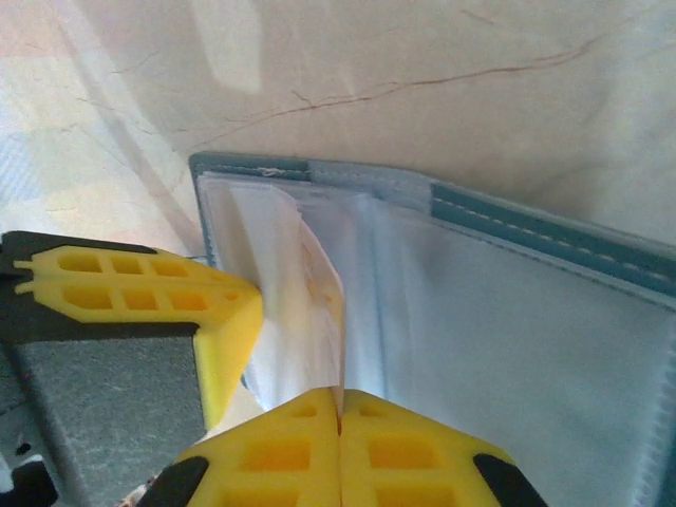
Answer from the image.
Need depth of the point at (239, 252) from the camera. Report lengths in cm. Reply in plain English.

The point at (239, 252) has a depth from the camera of 14.2 cm.

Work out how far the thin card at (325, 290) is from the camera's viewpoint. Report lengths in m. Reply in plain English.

The camera is separated from the thin card at (325, 290) by 0.112 m.

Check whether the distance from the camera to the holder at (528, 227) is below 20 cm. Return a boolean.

true

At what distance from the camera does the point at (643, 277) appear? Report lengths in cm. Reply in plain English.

The point at (643, 277) sits 6.8 cm from the camera.

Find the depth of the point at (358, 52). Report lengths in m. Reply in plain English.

In camera coordinates, the point at (358, 52) has a depth of 0.090 m.

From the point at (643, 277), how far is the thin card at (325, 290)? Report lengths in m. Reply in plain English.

The distance of the point at (643, 277) from the thin card at (325, 290) is about 0.069 m.

